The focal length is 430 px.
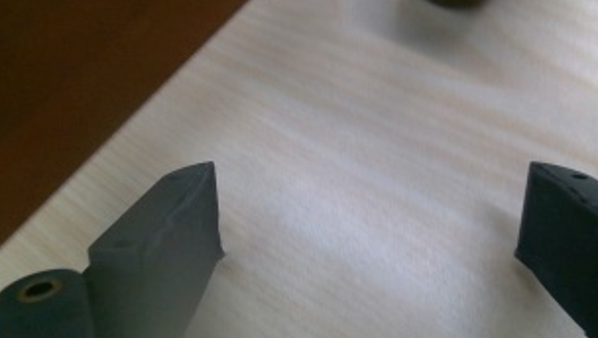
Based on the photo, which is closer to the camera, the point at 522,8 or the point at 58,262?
the point at 58,262

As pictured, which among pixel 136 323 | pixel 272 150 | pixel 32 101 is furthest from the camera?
pixel 272 150

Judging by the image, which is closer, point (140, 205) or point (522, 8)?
point (140, 205)

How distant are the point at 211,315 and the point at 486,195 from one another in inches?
3.01

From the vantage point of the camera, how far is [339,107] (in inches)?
5.00

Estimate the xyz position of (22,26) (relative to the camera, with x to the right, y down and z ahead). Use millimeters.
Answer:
(-57, -29, 92)

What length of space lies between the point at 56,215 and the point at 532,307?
0.125 meters

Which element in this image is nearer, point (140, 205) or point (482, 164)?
point (140, 205)

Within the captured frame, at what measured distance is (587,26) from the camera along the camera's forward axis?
0.131 metres

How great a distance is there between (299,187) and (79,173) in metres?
0.063

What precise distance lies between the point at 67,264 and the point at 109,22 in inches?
2.45

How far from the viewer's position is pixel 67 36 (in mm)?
101

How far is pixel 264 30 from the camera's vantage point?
14.3cm

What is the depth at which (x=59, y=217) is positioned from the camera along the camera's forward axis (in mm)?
120

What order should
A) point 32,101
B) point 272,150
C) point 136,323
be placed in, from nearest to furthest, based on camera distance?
point 136,323
point 32,101
point 272,150

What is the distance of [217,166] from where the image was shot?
4.83 inches

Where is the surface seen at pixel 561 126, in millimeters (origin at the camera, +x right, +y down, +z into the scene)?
(76, -12, 117)

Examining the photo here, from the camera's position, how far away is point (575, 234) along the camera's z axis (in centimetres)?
7.1

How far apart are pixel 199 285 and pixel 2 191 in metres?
0.060

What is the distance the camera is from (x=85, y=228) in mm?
118

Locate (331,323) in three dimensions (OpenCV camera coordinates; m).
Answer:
(0.008, 0.037, 0.102)

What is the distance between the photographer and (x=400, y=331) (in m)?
0.099

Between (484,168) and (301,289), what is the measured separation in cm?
5.9
